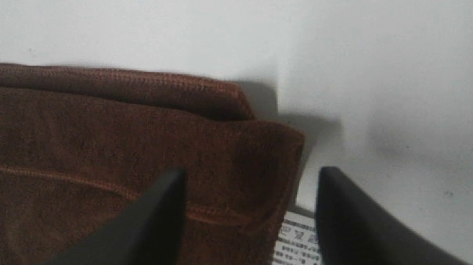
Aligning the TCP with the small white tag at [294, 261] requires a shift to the right.
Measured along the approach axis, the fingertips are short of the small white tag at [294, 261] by 22 mm.
